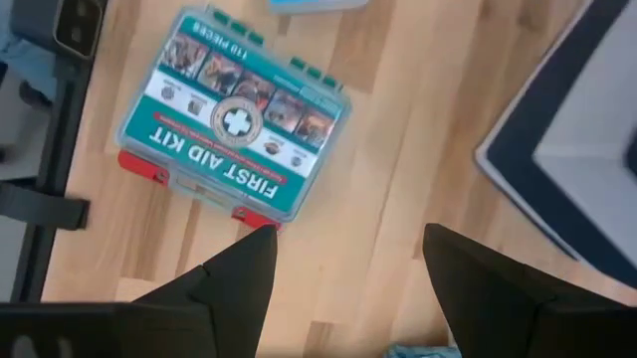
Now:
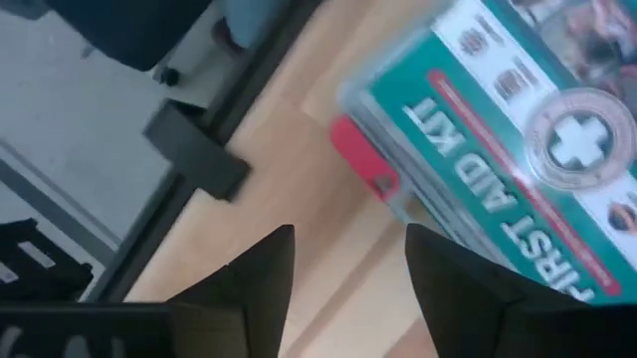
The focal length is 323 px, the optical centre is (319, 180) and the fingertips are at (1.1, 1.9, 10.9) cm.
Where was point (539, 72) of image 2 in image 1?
[205, 96]
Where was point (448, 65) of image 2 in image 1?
[161, 107]
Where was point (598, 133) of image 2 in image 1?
[244, 115]
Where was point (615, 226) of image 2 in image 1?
[271, 153]
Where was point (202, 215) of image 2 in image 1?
[68, 245]
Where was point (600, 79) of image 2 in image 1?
[233, 91]
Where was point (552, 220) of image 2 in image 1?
[243, 161]
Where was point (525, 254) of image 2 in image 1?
[239, 182]
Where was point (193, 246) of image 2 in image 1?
[72, 268]
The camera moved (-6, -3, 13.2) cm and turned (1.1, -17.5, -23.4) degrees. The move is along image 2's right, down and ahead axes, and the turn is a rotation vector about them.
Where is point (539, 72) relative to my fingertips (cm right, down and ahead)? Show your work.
Match in image 1: (205, 96)
Lens distortion: small
With the camera's turn undone = (205, 96) rotated by (-1.1, 17.5, 23.4) degrees = (345, 89)
Shift in x = 345 - 539 = -194 px
Pixels from centre = 345 - 319 = 26 px
Depth = (focal length × move right - pixels from centre × move ahead) / shift = (323 × (-6) - 26 × 13.2) / (-194) = (-1938 - 343.2) / (-194) = -2281.2 / (-194) = 11.8 cm
Right of the camera ≈ 8.2 cm
Down from the camera ≈ -4.0 cm
From the fingertips = (right, down, depth) - fingertips = (8.2, -4.0, 11.8) - (1.1, 1.9, 10.9) = (7.1, -5.9, 0.9) cm
Would the fingertips close on that exact spot? no
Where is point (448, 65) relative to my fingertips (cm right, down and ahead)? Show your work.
Match in image 1: (161, 107)
Lens distortion: small
With the camera's turn undone = (161, 107) rotated by (-1.1, 17.5, 23.4) degrees = (304, 86)
Shift in x = 304 - 448 = -144 px
Pixels from centre = 304 - 319 = -15 px
Depth = (focal length × move right - pixels from centre × move ahead) / shift = (323 × (-6) - (-15) × 13.2) / (-144) = (-1938 - (-198)) / (-144) = -1740 / (-144) = 12.1 cm
Right of the camera = (x - centre x) × depth / focal length = (448 - 319) × 12.1 / 323 = 4.8 cm
Down from the camera = (y - centre y) × depth / focal length = (65 - 180) × 12.1 / 323 = -4.3 cm
From the fingertips = (right, down, depth) - fingertips = (4.8, -4.3, 12.1) - (1.1, 1.9, 10.9) = (3.7, -6.2, 1.2) cm
Would the fingertips close on that exact spot? no
